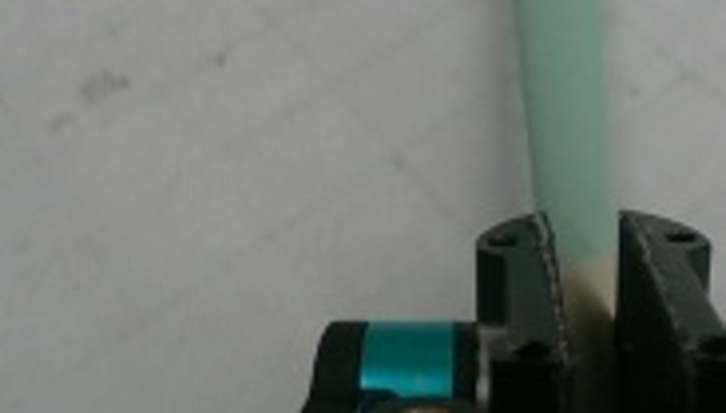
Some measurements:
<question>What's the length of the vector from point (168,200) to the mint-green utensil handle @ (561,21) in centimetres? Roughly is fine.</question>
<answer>~7 centimeters</answer>
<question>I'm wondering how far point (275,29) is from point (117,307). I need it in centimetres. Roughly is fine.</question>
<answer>~6 centimeters</answer>
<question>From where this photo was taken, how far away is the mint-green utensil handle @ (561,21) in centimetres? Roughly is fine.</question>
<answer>~14 centimeters</answer>
